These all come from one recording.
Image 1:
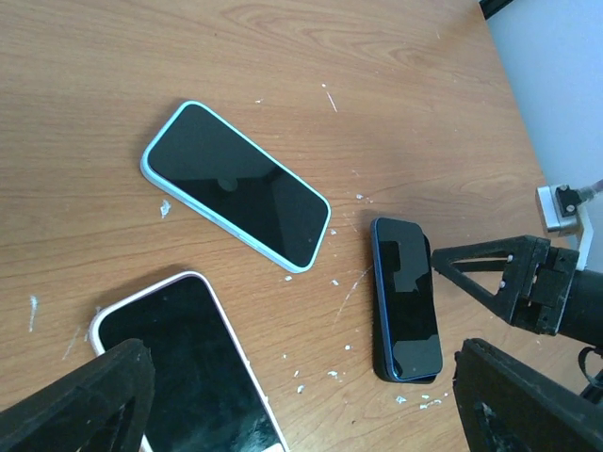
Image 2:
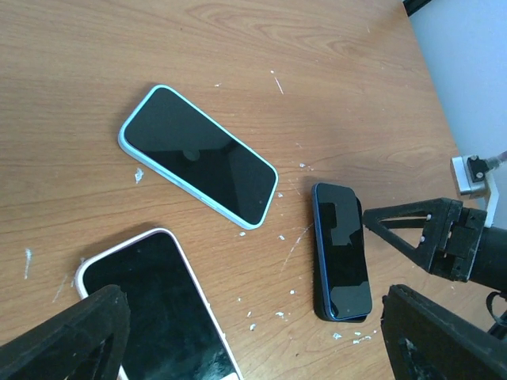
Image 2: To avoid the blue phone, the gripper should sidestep left.
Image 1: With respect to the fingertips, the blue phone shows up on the right side of the frame.
